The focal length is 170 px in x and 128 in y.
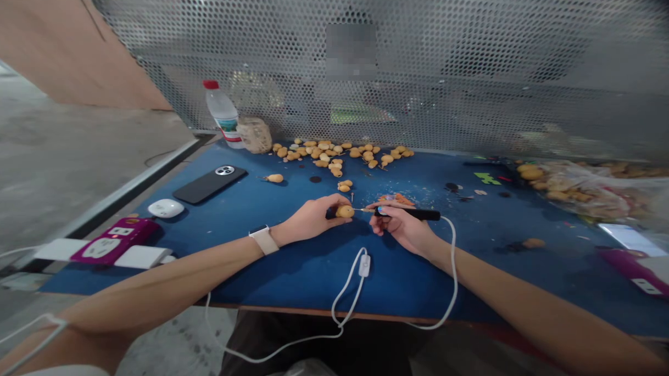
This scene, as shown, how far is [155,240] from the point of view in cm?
28.7

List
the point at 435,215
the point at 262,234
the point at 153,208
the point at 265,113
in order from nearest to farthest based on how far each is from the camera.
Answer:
the point at 262,234
the point at 435,215
the point at 153,208
the point at 265,113

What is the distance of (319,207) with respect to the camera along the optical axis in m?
0.30

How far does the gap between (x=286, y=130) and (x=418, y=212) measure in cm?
53.4

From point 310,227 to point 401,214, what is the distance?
0.500 feet

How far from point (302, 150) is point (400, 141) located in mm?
333

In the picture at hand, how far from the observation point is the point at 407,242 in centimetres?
30.5

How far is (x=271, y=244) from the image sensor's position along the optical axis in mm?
259

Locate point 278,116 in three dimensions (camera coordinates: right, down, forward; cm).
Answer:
(-19.2, -32.0, 57.9)

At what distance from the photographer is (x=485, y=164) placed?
61.1 centimetres

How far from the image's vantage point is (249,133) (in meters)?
0.46

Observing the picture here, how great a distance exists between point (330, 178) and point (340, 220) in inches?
7.51

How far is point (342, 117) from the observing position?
22.60 inches

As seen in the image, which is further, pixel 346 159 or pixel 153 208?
pixel 346 159

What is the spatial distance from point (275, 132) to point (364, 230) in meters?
0.52

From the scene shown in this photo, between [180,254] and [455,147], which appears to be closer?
[180,254]

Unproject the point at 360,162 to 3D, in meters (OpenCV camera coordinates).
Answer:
(0.078, -0.101, 0.531)

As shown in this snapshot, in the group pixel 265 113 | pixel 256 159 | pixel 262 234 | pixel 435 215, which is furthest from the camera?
pixel 265 113

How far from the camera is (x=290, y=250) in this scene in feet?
0.97

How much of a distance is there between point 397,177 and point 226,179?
1.509ft

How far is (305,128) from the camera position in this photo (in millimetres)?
588

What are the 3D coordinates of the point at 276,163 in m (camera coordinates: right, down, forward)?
(-0.174, -0.095, 0.502)

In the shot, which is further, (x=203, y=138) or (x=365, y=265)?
(x=203, y=138)
